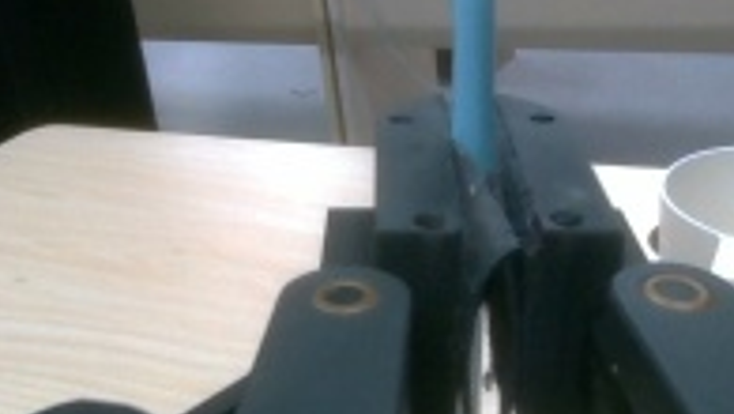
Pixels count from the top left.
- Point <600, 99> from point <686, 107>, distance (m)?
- Roughly 0.23 metres.
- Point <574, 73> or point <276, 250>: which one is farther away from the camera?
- Point <574, 73>.
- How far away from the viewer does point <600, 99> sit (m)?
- Roughly 2.22 metres.
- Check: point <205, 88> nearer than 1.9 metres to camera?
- No.
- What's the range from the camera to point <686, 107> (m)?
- Roughly 2.11 metres.
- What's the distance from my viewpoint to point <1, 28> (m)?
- Roughly 1.46 metres.
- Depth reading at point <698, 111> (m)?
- Roughly 2.08 metres.
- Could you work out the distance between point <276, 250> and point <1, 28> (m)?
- Roughly 1.21 metres.
